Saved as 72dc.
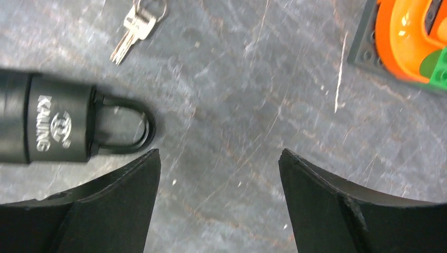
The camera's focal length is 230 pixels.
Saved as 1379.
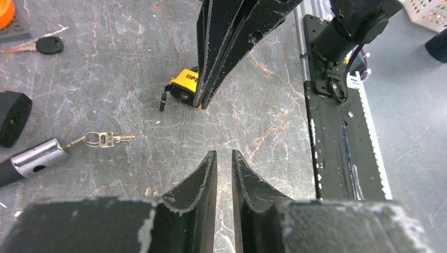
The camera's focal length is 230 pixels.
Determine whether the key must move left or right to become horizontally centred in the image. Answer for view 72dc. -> right
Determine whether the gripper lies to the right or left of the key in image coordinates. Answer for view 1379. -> right
